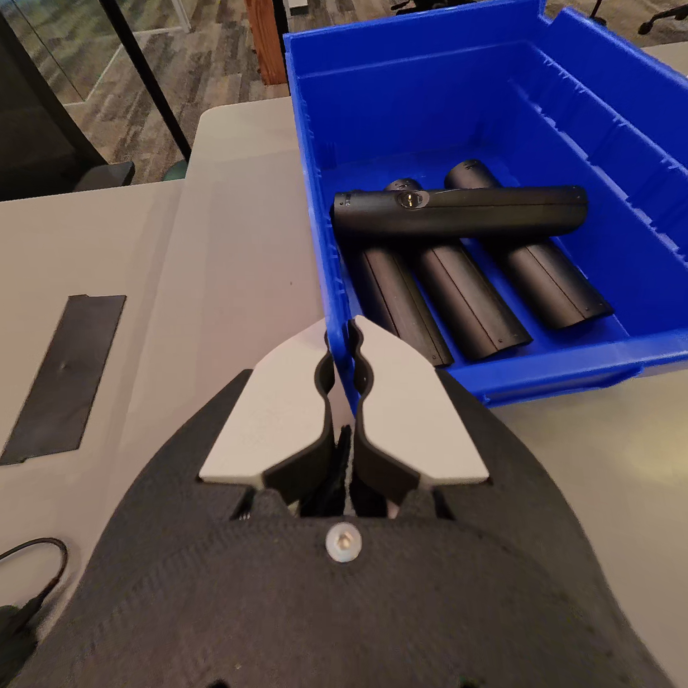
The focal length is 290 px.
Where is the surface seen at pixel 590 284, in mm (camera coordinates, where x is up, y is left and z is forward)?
(40, -165, 193)

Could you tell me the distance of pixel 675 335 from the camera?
13.3cm

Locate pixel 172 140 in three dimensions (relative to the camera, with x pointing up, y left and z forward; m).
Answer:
(1.277, 1.077, 1.810)

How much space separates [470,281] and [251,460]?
0.603 ft

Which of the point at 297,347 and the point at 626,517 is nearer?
the point at 297,347

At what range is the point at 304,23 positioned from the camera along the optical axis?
2584 millimetres

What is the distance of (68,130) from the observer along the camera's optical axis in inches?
24.19

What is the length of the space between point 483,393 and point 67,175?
969 mm

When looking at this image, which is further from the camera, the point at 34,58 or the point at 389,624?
the point at 34,58

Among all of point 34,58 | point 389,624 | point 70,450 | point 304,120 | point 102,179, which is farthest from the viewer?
point 34,58

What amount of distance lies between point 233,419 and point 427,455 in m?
0.050

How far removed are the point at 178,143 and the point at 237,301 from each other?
1.591 metres

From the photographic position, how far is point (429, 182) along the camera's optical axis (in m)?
0.287

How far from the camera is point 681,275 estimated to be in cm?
16.2

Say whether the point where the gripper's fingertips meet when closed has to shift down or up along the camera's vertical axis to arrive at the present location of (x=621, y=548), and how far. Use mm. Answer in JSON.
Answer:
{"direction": "down", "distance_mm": 114}

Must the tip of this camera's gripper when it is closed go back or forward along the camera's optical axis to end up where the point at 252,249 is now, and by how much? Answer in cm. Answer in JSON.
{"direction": "forward", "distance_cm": 12.2}

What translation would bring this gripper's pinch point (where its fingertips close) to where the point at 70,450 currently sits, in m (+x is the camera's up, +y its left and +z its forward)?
(-0.111, 0.259, 0.129)

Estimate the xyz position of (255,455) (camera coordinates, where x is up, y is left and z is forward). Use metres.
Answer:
(-0.026, 0.021, 0.067)

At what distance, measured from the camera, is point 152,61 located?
241.1cm

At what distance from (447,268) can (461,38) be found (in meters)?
0.207

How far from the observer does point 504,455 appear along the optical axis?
67mm

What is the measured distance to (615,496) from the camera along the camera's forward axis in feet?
0.514

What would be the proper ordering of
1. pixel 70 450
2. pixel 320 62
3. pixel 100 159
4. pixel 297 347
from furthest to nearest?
pixel 100 159 → pixel 70 450 → pixel 320 62 → pixel 297 347

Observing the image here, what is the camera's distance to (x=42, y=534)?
0.242m

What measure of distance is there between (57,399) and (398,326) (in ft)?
1.164

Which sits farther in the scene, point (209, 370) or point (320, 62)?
point (320, 62)

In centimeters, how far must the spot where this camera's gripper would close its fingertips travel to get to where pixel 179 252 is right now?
21.3
